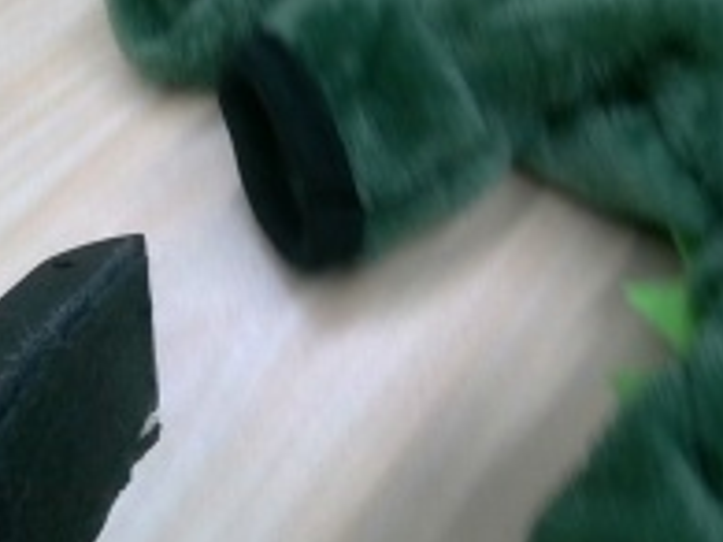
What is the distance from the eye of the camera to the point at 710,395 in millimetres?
139

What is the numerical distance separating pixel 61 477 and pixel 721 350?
114 mm

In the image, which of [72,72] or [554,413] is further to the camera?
[72,72]

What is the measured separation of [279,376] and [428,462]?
3.5 cm

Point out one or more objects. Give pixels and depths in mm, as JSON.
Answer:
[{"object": "small bright green tag", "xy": [665, 306], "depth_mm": 171}, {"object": "black cuff", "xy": [294, 157], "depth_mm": 156}, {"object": "green garment", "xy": [650, 27], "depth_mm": 164}]

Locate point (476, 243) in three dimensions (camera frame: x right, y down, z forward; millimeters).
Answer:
(26, -6, 184)

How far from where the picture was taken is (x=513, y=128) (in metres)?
0.173

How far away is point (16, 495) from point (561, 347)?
129 mm

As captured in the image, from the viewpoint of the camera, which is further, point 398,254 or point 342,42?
point 398,254

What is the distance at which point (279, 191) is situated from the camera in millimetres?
170

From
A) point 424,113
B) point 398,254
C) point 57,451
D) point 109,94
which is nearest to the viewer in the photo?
point 57,451

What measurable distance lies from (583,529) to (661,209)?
74 millimetres

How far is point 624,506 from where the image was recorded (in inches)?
5.31

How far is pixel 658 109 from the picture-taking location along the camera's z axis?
0.174 metres

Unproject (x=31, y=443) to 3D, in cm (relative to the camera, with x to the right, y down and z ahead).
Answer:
(-2.6, 1.4, 6.6)

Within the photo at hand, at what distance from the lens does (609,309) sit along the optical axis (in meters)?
0.176

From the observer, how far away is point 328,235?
161mm

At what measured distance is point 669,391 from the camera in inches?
5.57
